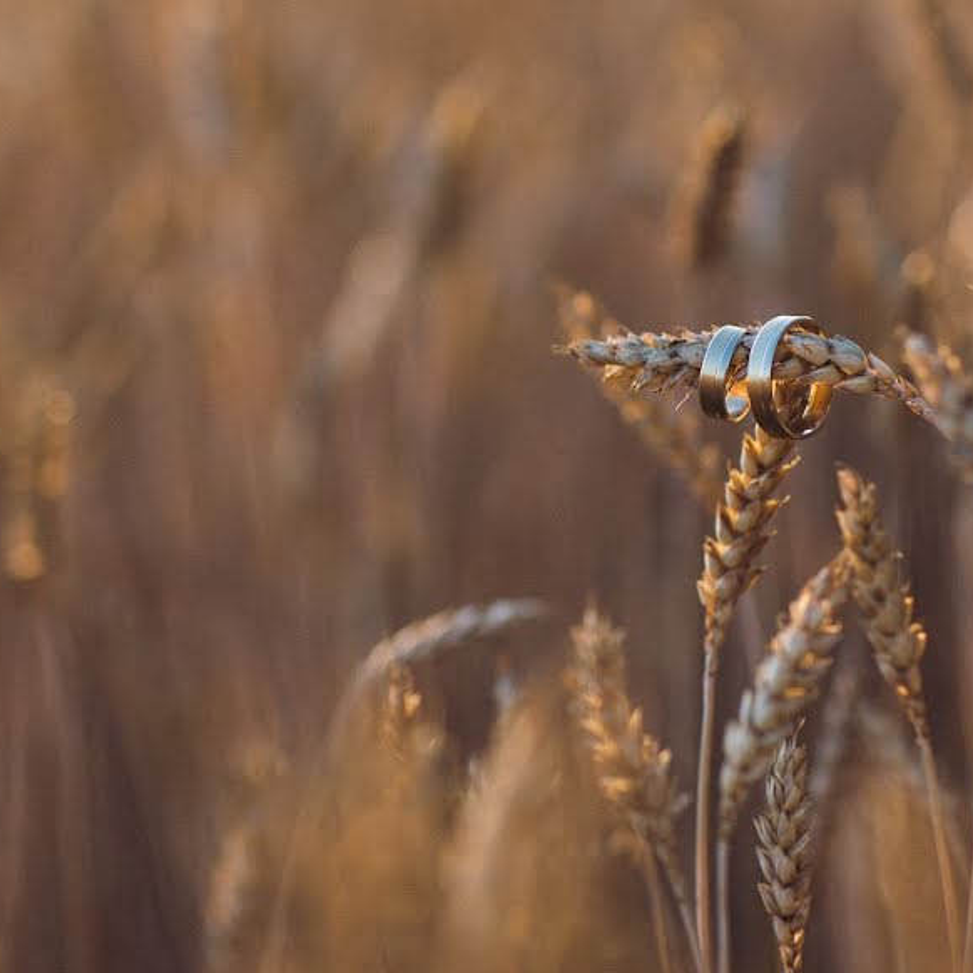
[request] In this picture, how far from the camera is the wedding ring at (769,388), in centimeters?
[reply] about 36.2 centimetres
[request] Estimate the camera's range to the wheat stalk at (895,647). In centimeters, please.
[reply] about 40.3 centimetres
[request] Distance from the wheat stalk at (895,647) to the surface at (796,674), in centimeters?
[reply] about 2.1 centimetres
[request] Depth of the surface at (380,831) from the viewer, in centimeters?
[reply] about 39.0 centimetres
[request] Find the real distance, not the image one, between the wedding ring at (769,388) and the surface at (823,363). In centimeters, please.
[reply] about 1.2 centimetres
